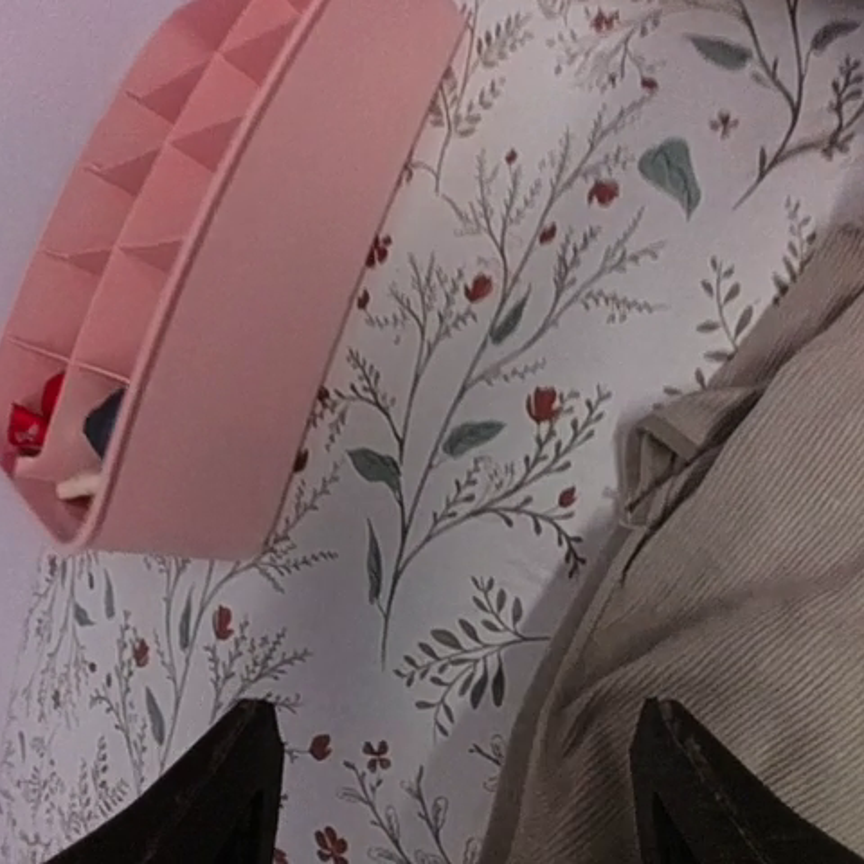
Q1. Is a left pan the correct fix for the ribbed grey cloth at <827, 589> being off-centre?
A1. No.

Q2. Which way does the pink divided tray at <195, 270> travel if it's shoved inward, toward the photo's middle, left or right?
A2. Right.

